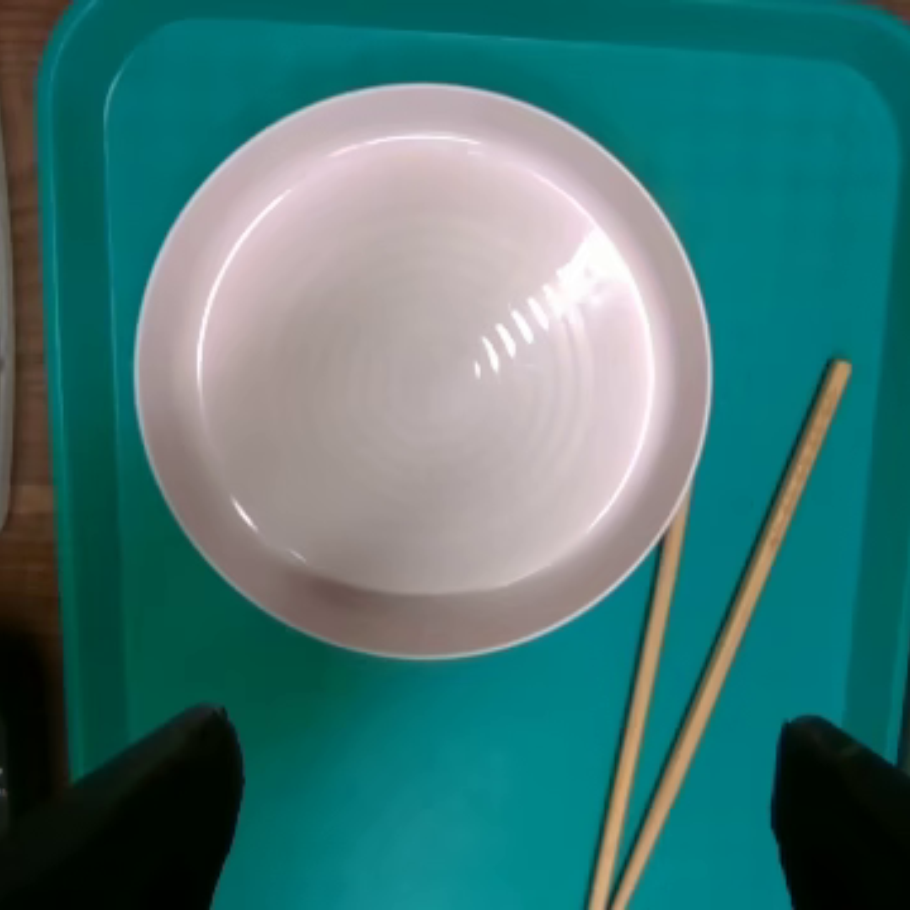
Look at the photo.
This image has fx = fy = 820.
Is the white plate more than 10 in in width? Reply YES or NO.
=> NO.
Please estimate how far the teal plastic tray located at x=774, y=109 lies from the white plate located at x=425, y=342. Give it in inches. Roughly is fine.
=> About 6 in.
